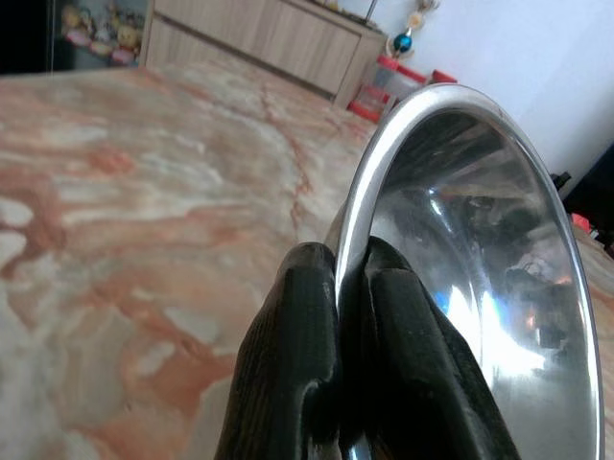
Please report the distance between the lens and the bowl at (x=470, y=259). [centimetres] About 18.6 centimetres
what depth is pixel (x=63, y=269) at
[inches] About 9.1 inches
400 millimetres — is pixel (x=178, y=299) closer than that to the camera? Yes
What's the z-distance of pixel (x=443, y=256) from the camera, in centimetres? About 17.8 centimetres
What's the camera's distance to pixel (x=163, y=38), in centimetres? About 106.6 centimetres
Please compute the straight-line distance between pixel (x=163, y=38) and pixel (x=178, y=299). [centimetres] About 105.2 centimetres
